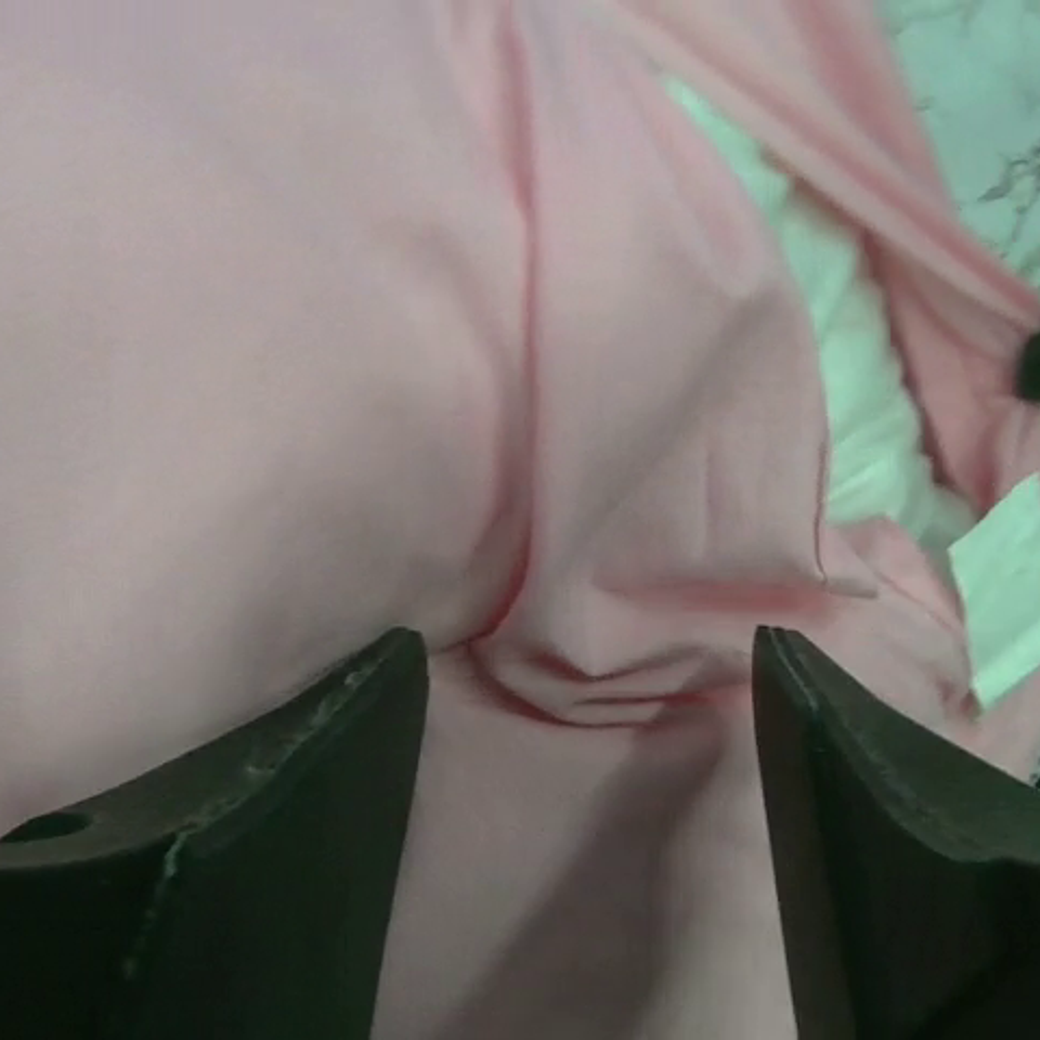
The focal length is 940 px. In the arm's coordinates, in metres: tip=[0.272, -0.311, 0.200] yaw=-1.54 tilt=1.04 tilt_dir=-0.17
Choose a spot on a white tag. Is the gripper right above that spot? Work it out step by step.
White tag: at (1010, 586)
Going straight down, the gripper lands at: (567, 650)
Offset right in the image ≈ 0.116 m
Offset up in the image ≈ 0.015 m
Image right, in the arm's axes = (cos(yaw), sin(yaw)) = (cos(-1.54), sin(-1.54)) = (0.031, -1.000)
Image up, in the arm's axes = (-sin(yaw), cos(yaw)) = (1.000, 0.031)
Move = offset right × image right + offset up × image up = 0.116 × (0.031, -1.000) + 0.015 × (1.000, 0.031) = (0.019, -0.116) m
Goal = tip + move = (0.272, -0.311) + (0.019, -0.116) = (0.291, -0.427) m
Distance to move = √(0.019² + (-0.116)²) = 0.118 m
Lined up (within 0.02 m)? 0.118 ≥ 0.02, so no
